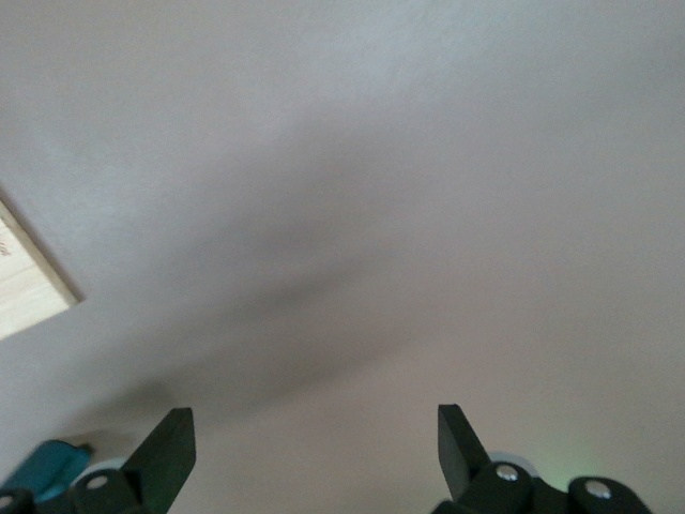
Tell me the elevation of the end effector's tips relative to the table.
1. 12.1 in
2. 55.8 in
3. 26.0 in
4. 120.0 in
1.

